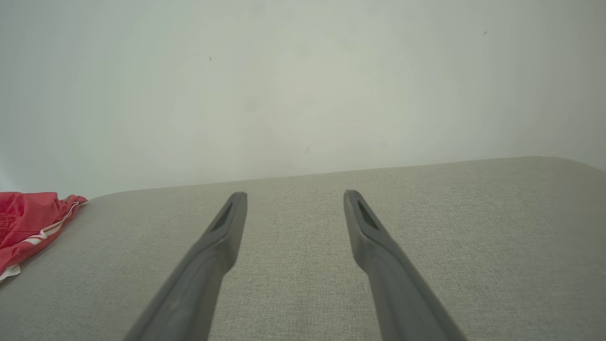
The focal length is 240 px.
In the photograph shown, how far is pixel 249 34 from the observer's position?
0.557m

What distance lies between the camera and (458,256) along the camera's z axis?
0.740ft

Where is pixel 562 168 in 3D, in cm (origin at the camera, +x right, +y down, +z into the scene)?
(40.3, -0.4, 35.9)

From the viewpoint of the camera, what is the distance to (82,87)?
26.34 inches

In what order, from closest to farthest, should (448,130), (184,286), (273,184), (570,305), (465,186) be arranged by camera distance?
(184,286) → (570,305) → (465,186) → (273,184) → (448,130)

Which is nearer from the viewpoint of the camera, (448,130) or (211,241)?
(211,241)

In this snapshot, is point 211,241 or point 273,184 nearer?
point 211,241

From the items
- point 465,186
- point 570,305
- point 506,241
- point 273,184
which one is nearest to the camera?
point 570,305

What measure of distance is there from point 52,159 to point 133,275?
824 millimetres

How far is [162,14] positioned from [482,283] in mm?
755

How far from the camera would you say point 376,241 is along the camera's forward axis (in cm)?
8.1

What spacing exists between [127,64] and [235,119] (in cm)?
30.4

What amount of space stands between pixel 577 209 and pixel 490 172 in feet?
0.386

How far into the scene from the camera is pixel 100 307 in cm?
24.3

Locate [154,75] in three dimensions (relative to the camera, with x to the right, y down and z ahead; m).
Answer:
(-0.372, -0.237, 0.625)

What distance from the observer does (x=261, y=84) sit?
58.9cm

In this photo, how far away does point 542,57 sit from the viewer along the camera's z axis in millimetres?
472

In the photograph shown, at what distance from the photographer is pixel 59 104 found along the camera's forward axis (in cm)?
70.1

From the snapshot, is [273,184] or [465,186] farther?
[273,184]

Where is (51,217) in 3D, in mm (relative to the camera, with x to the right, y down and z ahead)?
(-453, 82, 415)

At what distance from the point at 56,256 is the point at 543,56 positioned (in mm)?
931

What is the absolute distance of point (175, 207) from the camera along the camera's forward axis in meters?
0.425

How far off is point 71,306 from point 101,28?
0.655 m
